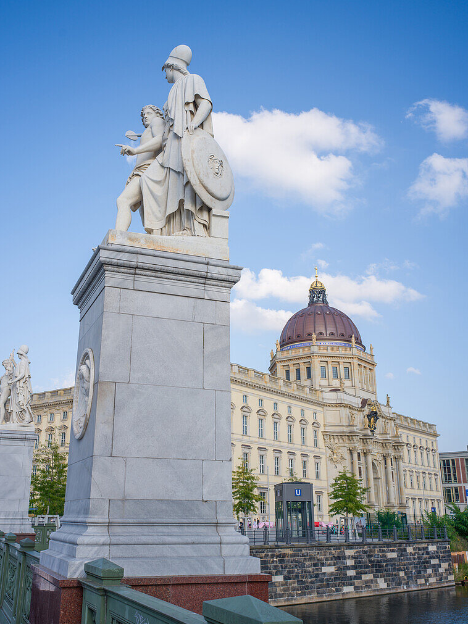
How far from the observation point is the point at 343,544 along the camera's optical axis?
3475cm

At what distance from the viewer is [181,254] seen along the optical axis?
21.9ft

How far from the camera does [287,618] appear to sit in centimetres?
228

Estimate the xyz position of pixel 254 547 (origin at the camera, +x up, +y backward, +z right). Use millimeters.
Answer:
(-11659, -29366, 993)

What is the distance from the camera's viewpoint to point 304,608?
95.6ft

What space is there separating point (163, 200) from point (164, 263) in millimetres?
1206

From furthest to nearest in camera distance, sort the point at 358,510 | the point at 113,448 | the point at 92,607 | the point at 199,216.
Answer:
the point at 358,510 > the point at 199,216 > the point at 113,448 > the point at 92,607

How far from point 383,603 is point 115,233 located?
31873 millimetres

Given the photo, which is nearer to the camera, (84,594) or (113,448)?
(84,594)

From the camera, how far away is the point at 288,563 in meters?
30.9

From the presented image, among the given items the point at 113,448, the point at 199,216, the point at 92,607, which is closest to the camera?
the point at 92,607

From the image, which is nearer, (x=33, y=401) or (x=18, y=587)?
(x=18, y=587)

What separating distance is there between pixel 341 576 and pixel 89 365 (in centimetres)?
3192

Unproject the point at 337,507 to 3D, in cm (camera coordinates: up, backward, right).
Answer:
(-2112, -6406, 1116)

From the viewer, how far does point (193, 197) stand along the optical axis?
7.29 m

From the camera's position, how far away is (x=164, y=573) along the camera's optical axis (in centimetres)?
534

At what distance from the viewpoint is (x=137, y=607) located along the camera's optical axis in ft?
11.2

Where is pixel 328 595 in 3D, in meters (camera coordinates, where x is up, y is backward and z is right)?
(-15.44, -32.21, 5.12)

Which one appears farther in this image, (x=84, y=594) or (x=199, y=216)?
(x=199, y=216)

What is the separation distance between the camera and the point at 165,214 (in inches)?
288

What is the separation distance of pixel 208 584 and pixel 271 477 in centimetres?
6750

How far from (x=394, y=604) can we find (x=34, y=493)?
35.5 metres

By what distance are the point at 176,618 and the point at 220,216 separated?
514 cm
